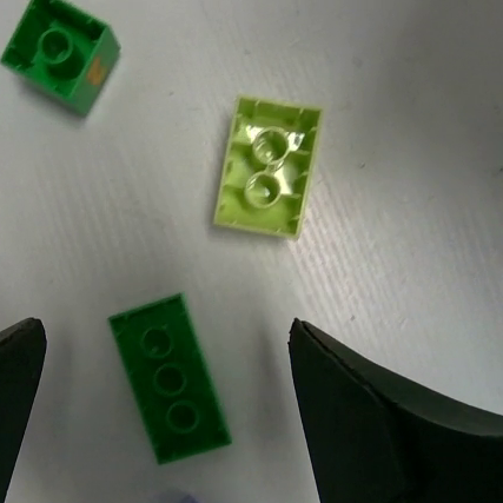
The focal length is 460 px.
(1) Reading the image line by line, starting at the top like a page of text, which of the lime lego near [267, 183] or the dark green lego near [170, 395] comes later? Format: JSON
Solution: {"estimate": "the dark green lego"}
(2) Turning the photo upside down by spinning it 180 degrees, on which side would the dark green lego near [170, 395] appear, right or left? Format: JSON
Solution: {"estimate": "right"}
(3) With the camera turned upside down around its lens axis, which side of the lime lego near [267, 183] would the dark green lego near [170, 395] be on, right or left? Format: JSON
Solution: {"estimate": "right"}
